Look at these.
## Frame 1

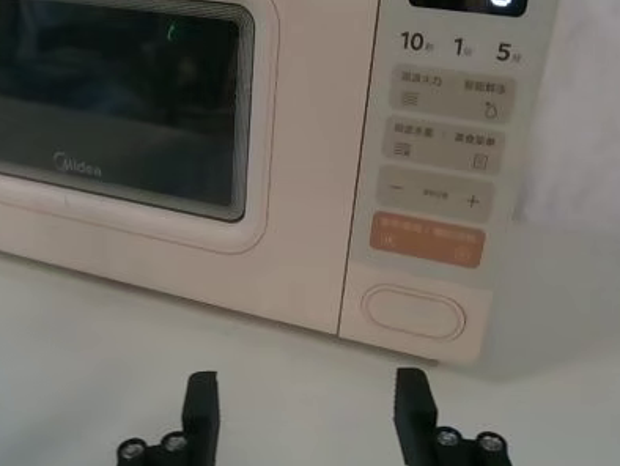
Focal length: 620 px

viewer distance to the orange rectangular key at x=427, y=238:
13.2 inches
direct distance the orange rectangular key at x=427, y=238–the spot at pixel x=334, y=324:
3.2 inches
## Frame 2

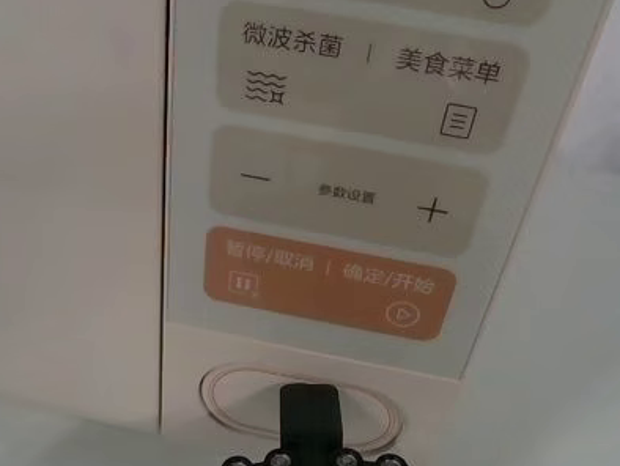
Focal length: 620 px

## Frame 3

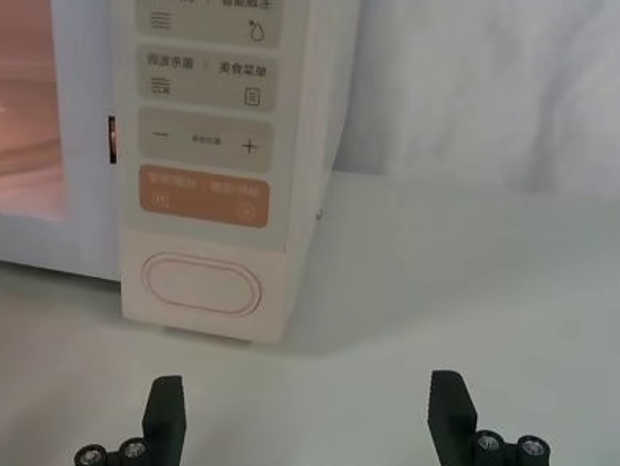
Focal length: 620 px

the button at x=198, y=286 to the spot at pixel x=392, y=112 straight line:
14.2 inches
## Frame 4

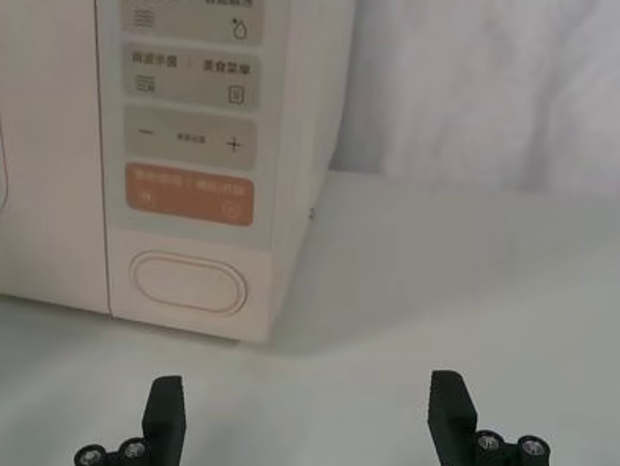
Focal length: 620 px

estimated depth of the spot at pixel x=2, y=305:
12.8 inches
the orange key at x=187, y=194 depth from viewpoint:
10.6 inches
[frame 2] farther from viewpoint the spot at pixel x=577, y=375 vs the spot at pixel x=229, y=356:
the spot at pixel x=577, y=375
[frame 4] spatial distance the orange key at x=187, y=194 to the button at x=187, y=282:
1.8 inches
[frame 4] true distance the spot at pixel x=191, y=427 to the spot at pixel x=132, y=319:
2.6 inches
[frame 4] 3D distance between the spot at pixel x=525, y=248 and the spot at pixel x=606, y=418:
6.3 inches
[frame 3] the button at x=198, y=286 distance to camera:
11.5 inches
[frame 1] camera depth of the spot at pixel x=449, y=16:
11.2 inches
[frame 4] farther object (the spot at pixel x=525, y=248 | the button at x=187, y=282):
the spot at pixel x=525, y=248
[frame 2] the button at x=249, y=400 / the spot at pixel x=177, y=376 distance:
0.8 inches
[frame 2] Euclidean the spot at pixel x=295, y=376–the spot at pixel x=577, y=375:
5.9 inches
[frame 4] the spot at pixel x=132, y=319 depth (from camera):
12.2 inches
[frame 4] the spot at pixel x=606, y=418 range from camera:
12.2 inches
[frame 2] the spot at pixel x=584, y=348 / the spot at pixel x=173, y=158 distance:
8.6 inches
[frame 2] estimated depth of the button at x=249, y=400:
7.0 inches
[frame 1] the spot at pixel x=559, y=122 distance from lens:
24.7 inches
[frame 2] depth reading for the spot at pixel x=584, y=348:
11.0 inches
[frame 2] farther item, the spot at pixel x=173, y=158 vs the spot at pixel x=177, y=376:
the spot at pixel x=177, y=376
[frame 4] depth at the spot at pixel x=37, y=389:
11.0 inches
